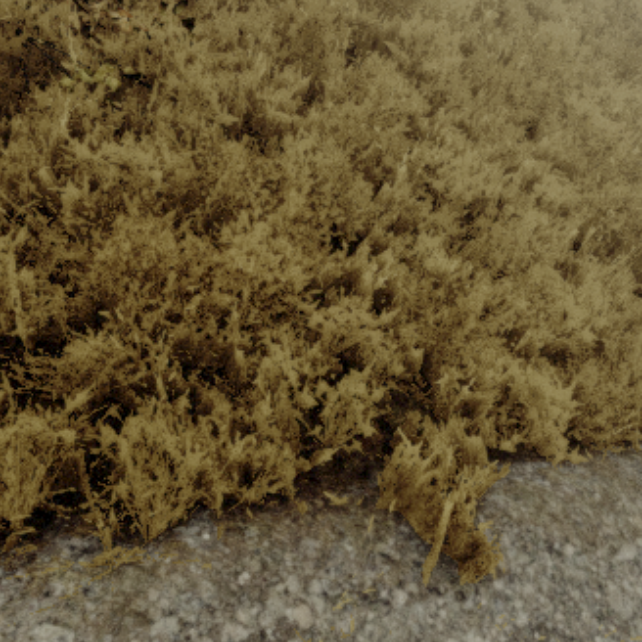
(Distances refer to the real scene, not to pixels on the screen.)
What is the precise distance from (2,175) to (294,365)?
1.84m

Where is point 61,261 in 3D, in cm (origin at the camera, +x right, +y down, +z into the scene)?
(-122, -28, 334)

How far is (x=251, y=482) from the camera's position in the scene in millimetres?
3152

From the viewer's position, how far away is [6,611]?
7.64 ft

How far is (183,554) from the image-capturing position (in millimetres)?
2624

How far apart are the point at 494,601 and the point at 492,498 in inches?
22.0

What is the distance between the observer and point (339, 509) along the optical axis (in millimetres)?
3007

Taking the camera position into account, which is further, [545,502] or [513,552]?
[545,502]

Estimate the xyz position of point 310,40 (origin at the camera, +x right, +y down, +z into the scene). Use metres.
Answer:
(-0.04, -2.19, 5.04)

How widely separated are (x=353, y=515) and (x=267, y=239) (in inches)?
63.1

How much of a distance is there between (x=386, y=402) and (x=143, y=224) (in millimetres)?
1675

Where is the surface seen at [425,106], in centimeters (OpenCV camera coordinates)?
(91, -179, 521)

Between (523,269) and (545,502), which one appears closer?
(545,502)

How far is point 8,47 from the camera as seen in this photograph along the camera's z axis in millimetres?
3695

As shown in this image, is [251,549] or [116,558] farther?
[251,549]

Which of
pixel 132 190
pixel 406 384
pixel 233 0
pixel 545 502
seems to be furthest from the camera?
pixel 233 0

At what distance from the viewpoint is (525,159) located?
5328mm

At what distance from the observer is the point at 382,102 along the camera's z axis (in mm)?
5175

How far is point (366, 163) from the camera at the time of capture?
14.5 feet

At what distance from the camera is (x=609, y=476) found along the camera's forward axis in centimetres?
347

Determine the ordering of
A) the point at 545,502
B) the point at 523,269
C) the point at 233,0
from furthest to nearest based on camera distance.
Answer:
1. the point at 233,0
2. the point at 523,269
3. the point at 545,502

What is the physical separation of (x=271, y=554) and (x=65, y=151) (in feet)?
8.31

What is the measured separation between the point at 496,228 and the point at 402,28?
85.1 inches
